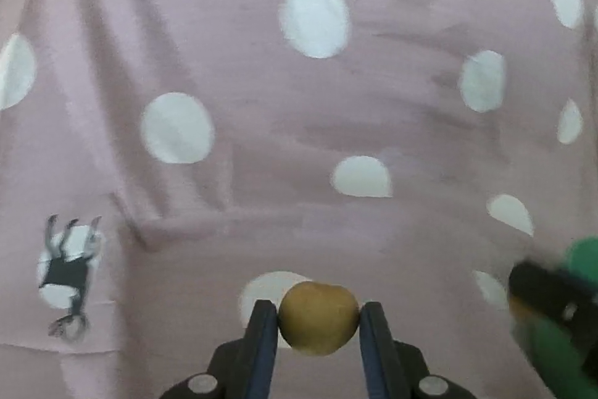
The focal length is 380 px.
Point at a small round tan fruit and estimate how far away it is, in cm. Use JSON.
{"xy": [319, 318], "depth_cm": 11.5}
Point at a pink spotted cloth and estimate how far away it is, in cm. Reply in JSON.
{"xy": [259, 74], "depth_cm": 32.6}
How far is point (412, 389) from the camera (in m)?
0.08
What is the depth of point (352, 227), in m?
0.34
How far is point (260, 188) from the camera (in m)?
0.33
